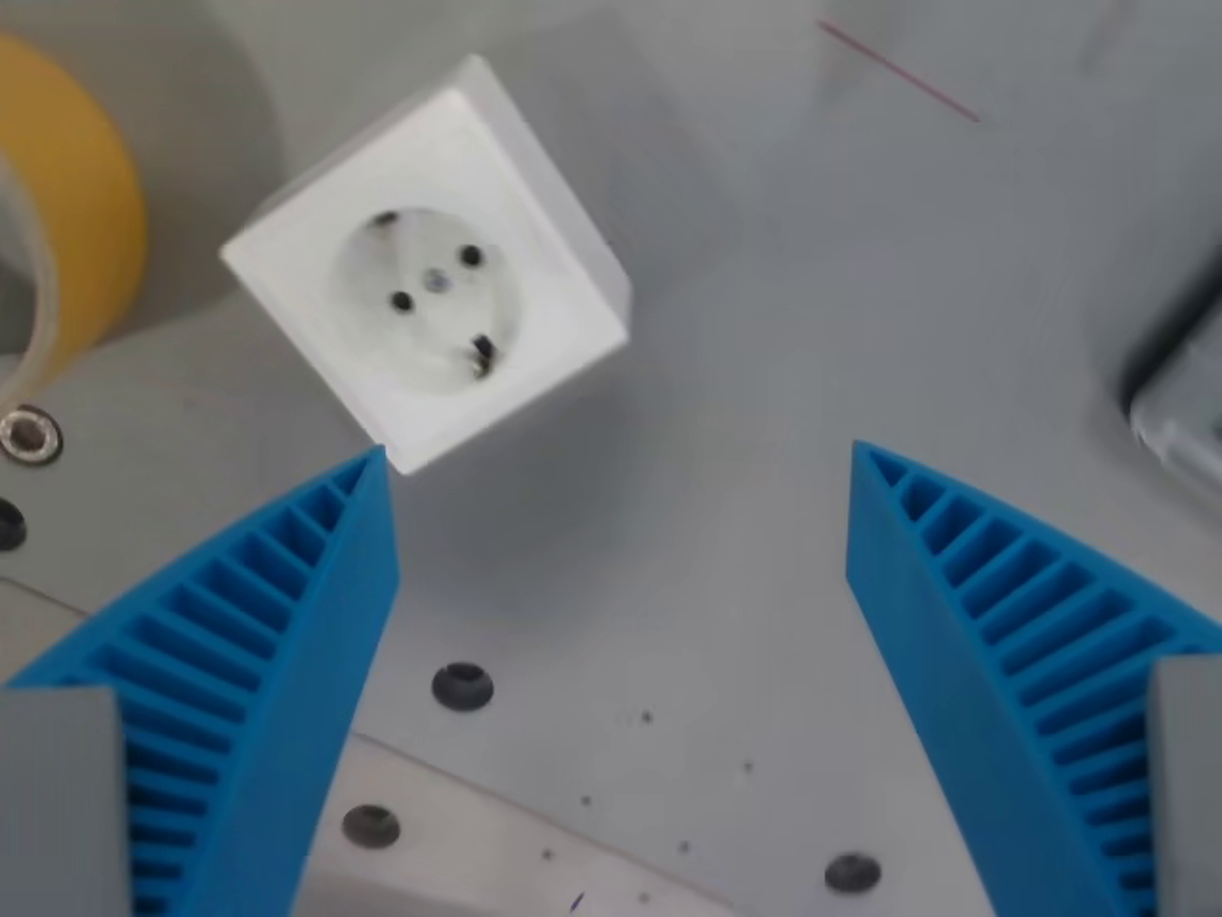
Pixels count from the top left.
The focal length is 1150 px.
the white socket seen at column 434, row 268_width: 6.9 centimeters.
the white socket seen at column 434, row 268 camera range: 25.1 centimeters.
